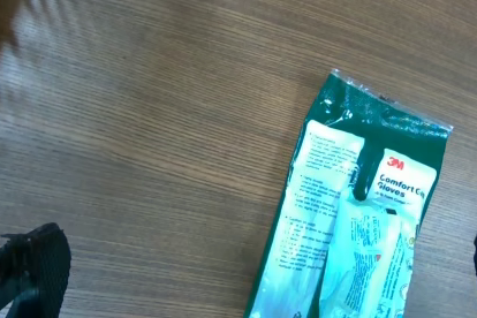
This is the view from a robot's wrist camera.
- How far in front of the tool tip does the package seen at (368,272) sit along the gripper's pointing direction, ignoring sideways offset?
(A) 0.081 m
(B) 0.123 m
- B
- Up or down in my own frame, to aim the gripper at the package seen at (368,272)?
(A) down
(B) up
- A
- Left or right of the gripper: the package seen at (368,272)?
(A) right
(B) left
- A
